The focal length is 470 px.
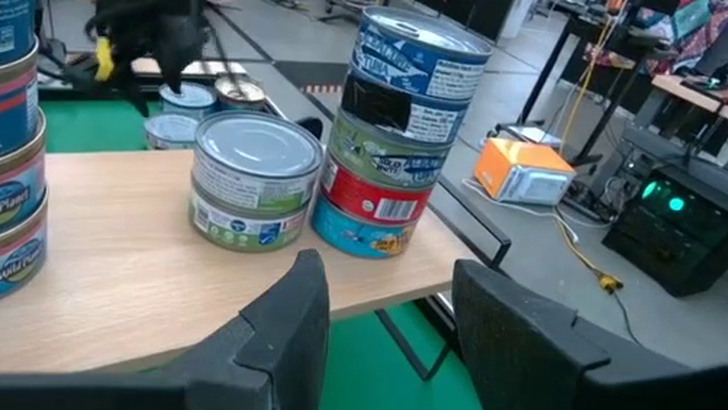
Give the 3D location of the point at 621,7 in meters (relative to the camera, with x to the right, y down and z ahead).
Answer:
(1.425, -1.095, 2.608)

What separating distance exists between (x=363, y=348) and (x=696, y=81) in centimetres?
293.1

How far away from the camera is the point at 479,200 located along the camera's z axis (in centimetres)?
268.4

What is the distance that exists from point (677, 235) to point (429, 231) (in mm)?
2726

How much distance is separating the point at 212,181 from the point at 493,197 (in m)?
2.560

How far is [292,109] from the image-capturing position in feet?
9.226

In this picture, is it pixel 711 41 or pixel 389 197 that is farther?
pixel 711 41

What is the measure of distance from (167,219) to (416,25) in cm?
20.9

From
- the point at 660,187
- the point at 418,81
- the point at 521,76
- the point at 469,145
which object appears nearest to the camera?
the point at 418,81

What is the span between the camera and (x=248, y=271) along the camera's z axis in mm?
303

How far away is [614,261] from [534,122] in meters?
1.376

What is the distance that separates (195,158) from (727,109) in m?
2.798

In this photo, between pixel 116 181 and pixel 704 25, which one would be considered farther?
pixel 704 25

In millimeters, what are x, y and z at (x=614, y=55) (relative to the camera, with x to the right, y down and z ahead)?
(1596, -957, 3018)

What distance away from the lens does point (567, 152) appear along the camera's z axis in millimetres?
3284

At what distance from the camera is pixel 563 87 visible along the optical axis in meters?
4.117

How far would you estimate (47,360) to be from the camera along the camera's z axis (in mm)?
219

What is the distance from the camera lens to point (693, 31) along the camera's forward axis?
376.7 cm

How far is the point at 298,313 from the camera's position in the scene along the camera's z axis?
7.5 cm

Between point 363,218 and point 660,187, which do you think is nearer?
point 363,218

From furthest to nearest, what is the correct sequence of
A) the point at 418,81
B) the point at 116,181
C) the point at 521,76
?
the point at 521,76 → the point at 116,181 → the point at 418,81

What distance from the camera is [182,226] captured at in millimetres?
317

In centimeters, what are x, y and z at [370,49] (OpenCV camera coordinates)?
(0.4, -9.2, 27.6)
